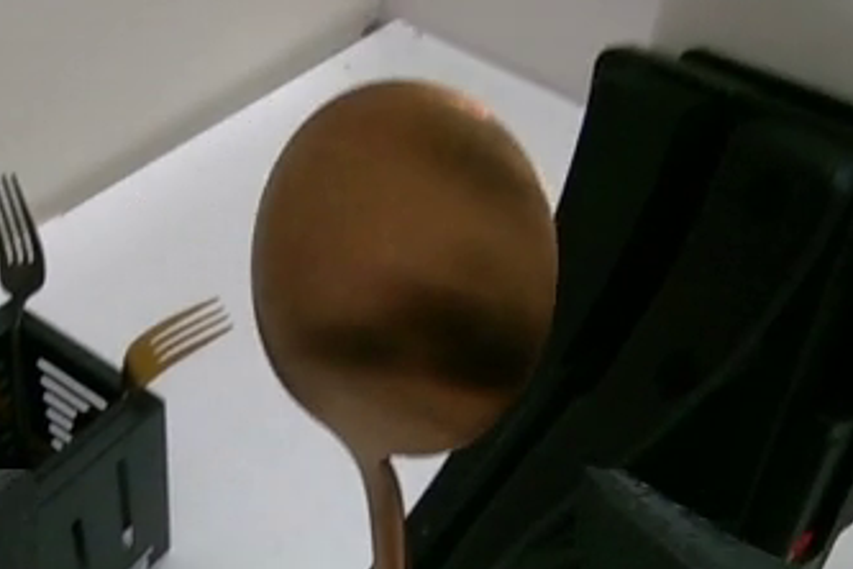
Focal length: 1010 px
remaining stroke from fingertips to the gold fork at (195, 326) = 22.8 centimetres
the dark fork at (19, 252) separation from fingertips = 38.8 centimetres
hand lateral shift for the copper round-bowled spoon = Right 1.6 centimetres
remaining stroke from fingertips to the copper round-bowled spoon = 2.6 centimetres
